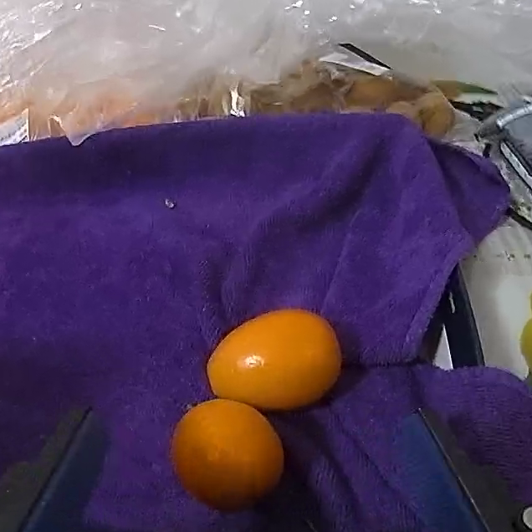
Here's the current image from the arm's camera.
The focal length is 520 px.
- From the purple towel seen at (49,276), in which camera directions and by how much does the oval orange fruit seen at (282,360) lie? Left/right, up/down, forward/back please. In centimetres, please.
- 10.4 centimeters to the right, 2.5 centimeters down, 7.9 centimeters back
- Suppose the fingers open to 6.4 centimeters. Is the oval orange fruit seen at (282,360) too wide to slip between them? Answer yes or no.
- no
